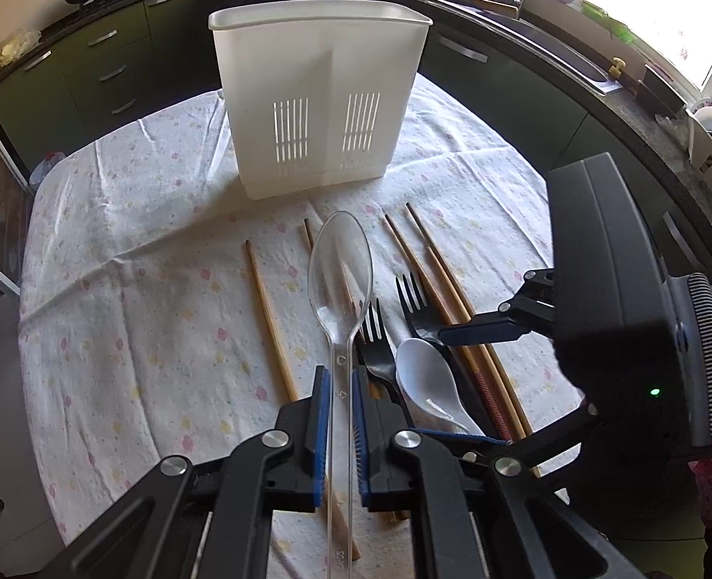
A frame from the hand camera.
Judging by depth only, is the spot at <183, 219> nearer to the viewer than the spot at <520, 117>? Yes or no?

yes

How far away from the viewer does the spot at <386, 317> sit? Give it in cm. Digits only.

23.1

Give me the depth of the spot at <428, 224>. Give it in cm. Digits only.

27.9

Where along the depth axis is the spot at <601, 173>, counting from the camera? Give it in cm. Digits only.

8.0

